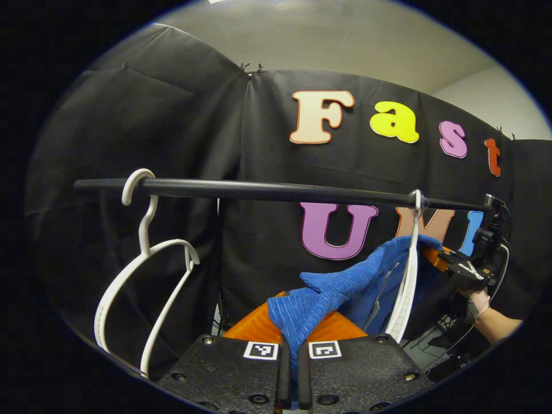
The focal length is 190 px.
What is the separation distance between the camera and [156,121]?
377 millimetres

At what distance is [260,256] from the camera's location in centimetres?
75.9

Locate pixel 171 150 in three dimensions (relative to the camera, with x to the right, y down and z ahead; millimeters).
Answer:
(-320, -194, 468)

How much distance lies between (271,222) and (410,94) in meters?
0.954

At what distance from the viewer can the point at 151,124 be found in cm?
36.5

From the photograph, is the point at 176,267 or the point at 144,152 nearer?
the point at 144,152

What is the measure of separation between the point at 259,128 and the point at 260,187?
662mm

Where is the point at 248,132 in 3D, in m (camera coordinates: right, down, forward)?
(-0.122, -0.359, 0.718)

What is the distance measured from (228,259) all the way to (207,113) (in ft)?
2.281

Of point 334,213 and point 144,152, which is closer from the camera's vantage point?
point 144,152

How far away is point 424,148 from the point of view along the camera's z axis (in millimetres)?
550

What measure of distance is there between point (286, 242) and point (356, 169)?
43.2 cm

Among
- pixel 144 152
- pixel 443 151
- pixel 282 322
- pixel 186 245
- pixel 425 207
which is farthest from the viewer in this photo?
pixel 443 151

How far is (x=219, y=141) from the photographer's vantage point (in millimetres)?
653

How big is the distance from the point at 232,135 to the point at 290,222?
0.465m

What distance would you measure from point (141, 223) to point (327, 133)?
696mm

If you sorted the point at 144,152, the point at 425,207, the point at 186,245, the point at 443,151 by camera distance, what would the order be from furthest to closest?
the point at 443,151, the point at 144,152, the point at 186,245, the point at 425,207

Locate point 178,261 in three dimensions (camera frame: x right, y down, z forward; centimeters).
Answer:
(-34.1, 21.0, 54.3)

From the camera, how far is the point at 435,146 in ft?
1.746

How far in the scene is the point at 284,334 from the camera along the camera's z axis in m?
0.079

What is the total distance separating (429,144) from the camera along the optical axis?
53.9 centimetres

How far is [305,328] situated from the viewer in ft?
0.268

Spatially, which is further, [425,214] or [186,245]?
[425,214]
